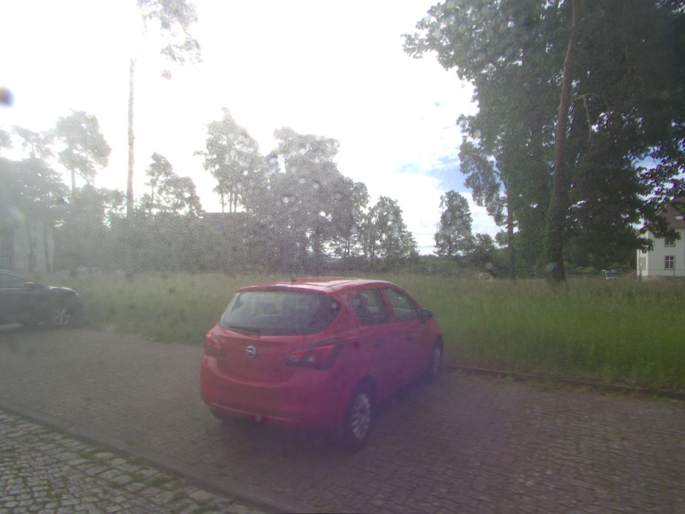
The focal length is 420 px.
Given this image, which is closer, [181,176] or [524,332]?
[524,332]

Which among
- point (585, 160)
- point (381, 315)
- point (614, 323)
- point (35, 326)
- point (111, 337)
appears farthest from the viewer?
point (585, 160)

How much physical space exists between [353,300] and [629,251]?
24.0 m

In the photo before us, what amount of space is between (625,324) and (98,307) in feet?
41.8

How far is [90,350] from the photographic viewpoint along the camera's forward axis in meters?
7.95

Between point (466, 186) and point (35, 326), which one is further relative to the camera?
point (466, 186)

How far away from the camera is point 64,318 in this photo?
11075mm

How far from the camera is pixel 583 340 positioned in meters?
6.85

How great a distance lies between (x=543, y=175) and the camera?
2773cm

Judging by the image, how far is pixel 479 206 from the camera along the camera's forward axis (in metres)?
46.1

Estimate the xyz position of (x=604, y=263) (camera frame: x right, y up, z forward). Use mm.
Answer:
(11002, -277, 18299)

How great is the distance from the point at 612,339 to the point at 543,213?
2321 centimetres

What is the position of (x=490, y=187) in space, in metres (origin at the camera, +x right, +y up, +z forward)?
(15.98, 7.22, 46.51)

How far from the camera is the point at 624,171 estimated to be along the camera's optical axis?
1975cm

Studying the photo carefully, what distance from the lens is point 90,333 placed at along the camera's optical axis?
1004 centimetres

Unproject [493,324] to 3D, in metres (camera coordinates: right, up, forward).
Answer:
(2.62, -1.14, 7.46)

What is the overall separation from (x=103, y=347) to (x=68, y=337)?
1.88 m

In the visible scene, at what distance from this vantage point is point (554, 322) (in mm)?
7076

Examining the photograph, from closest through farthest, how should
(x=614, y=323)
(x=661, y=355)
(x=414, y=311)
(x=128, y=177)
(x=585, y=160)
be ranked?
1. (x=414, y=311)
2. (x=661, y=355)
3. (x=614, y=323)
4. (x=585, y=160)
5. (x=128, y=177)

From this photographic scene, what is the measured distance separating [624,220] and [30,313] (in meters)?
22.1

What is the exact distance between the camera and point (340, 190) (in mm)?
51608

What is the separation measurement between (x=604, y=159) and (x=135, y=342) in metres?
19.0
